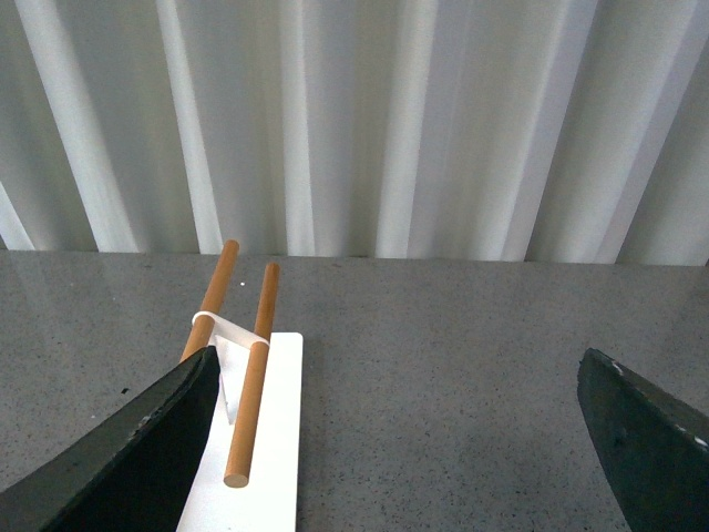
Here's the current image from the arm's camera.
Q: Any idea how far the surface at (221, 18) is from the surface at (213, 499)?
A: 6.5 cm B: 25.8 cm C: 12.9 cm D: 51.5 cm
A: D
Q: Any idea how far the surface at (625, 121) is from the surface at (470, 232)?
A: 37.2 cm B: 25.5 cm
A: B
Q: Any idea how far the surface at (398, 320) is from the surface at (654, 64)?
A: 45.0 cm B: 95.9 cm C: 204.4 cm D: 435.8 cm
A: A
